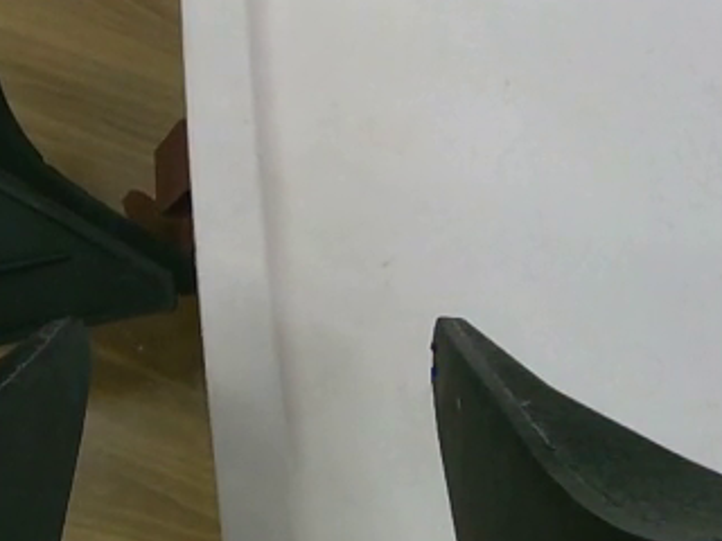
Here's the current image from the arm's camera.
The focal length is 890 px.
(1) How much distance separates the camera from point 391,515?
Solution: ~200 mm.
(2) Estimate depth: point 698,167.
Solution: ~225 mm.
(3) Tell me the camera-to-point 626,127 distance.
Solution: ~224 mm.
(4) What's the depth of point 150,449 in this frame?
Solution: ~424 mm.
